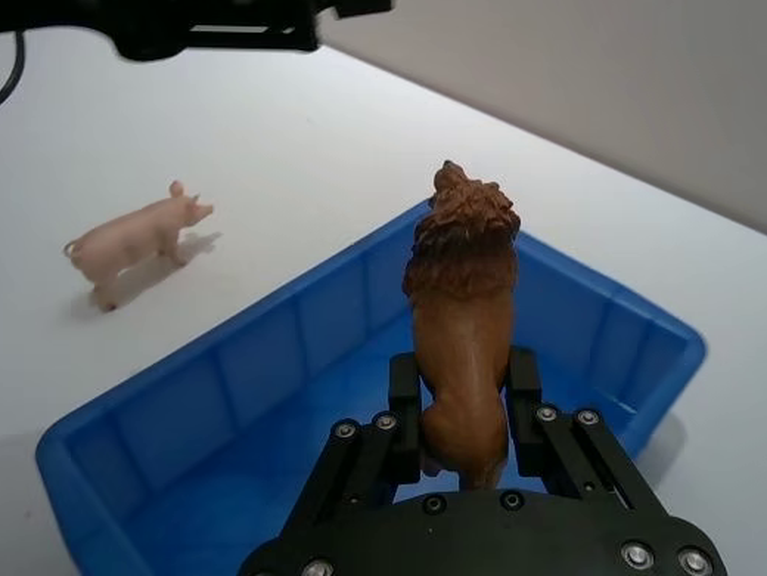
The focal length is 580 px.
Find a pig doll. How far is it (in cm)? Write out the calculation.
Pixel: (145, 232)
Opposite edges: (87, 278), (203, 205)
Size in pixels = sqrt((203 - 87)^2 + (278 - 205)^2) = 137 px
Real size: about 8.4 cm
Distance from the camera = focal length * real size / size in pixels = 580 * 8.4 / 137 = 35.6 cm
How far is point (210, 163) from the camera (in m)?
0.507
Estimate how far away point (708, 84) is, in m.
0.449
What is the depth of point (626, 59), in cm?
48.5
